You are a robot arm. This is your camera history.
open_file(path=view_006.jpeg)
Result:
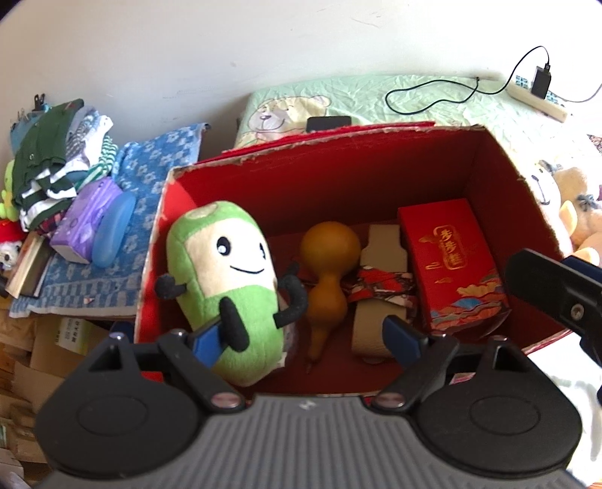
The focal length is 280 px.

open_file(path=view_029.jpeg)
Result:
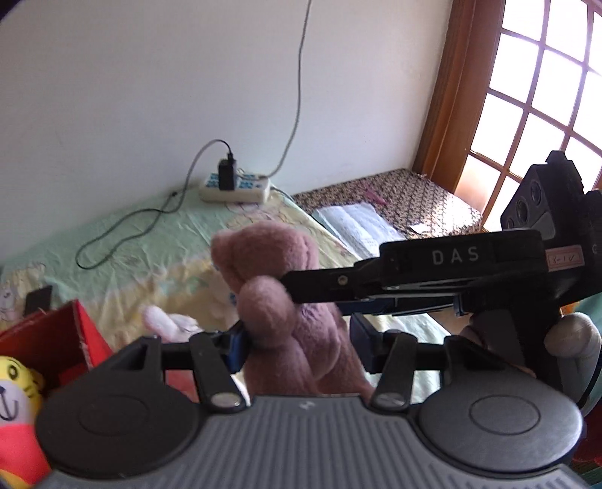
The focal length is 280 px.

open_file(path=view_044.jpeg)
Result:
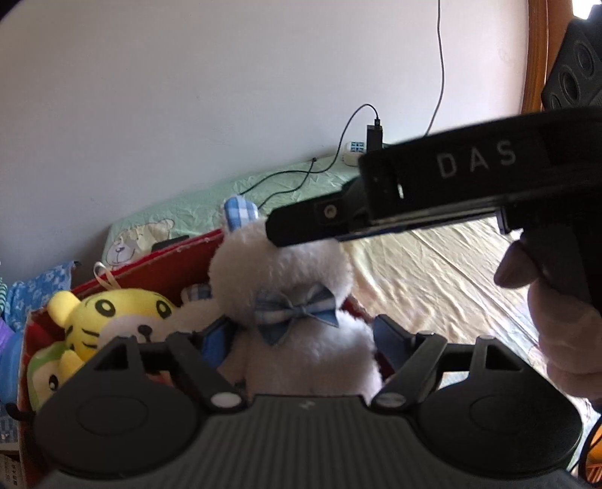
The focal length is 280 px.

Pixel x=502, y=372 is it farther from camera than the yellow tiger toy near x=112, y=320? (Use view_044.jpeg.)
no
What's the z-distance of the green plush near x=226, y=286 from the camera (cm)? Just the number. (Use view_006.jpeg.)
15.5
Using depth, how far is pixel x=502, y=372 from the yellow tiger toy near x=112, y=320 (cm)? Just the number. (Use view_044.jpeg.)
20.6
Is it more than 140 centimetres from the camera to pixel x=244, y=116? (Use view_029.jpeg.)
no
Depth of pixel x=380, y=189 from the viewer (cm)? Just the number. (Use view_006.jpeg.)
25.7
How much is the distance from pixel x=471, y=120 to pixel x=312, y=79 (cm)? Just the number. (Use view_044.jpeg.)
72.2
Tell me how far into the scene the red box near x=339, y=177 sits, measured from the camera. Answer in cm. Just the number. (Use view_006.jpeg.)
24.2
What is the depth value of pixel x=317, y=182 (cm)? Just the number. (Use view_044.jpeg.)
59.0
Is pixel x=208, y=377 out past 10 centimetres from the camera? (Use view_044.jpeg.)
no
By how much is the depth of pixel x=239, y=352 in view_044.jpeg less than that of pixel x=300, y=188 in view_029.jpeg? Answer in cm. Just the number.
81.8
